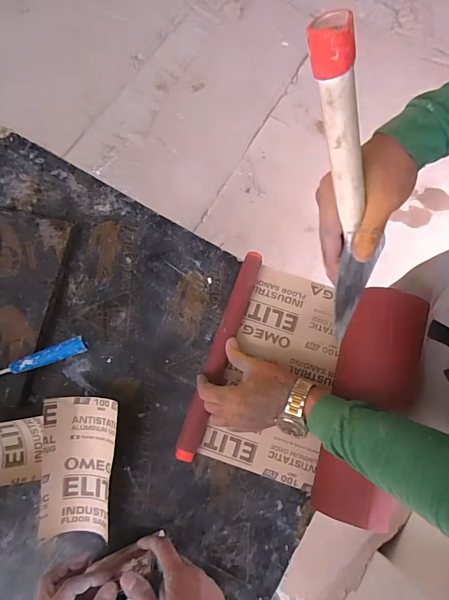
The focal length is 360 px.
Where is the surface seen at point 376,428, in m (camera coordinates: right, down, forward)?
(0.169, 0.144, 0.389)

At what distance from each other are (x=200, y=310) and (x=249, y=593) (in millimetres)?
408

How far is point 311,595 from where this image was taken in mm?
1134

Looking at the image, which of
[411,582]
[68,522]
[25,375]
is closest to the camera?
[68,522]

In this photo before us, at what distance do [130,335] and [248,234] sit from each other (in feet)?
3.359

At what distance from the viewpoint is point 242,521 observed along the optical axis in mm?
489

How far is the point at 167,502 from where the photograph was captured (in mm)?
496

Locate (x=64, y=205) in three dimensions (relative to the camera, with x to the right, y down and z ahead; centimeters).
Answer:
(-26.4, -15.2, 63.0)

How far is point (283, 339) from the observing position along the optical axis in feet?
1.831

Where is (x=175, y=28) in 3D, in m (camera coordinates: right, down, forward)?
(-0.221, -1.220, 1.795)

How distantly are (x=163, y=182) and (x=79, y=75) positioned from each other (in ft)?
2.093

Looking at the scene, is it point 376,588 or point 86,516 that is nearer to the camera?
point 86,516

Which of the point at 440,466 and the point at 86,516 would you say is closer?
the point at 440,466

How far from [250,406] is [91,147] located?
1462 mm

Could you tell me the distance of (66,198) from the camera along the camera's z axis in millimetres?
633

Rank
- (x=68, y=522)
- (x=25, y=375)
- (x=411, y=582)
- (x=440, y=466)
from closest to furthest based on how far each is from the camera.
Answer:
(x=440, y=466)
(x=68, y=522)
(x=25, y=375)
(x=411, y=582)

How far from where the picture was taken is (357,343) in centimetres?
49.3

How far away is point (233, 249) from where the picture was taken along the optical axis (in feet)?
4.890

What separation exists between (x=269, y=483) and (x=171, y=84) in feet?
5.659

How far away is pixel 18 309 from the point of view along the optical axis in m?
0.563

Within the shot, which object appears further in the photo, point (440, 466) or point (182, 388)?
point (182, 388)

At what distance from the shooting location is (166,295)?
58.6cm

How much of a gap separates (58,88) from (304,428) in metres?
1.868
